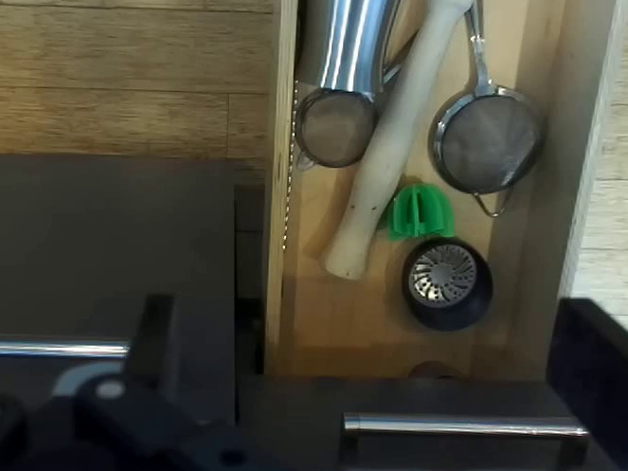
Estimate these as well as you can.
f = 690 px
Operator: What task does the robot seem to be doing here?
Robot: Reaching into a kitchen drawer
Operator: depth from camera for the spot at pixel <464, 98>
Robot: About 0.644 meters.
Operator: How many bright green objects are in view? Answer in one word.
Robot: One
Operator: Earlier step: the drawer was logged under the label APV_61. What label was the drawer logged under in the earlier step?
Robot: APV_61
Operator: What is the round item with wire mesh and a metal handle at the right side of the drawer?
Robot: It is a metal mesh strainer.
Operator: Depth reading at the pale wooden stick seen at <402, 122>?
Robot: About 0.623 meters.
Operator: Given the spot at pixel <480, 187> and the spot at pixel <66, 343>, return the one farther from the camera.
Robot: The spot at pixel <480, 187>.
